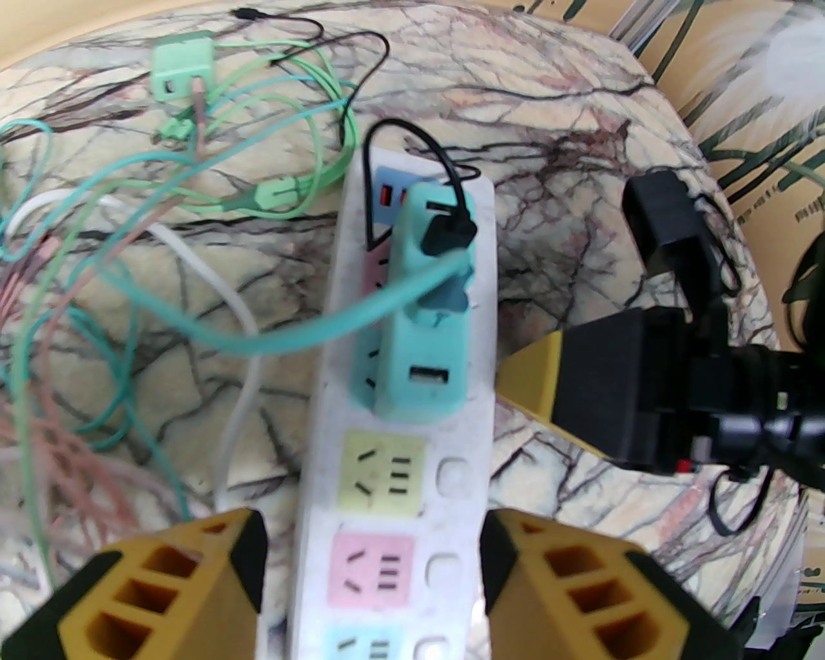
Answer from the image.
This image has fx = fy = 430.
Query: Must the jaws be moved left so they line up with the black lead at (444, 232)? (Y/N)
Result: N
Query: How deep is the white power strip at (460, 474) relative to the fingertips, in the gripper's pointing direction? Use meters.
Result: 0.058 meters
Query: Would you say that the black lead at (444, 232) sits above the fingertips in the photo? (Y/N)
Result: Y
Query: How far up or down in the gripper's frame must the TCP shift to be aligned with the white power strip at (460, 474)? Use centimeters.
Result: 5.2 centimeters down
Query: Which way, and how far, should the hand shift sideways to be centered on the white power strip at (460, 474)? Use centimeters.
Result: 4.2 centimeters right
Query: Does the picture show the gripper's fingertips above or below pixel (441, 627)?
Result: above
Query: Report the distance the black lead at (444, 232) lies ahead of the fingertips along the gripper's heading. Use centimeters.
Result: 6.6 centimeters
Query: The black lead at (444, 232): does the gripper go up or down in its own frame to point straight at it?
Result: up
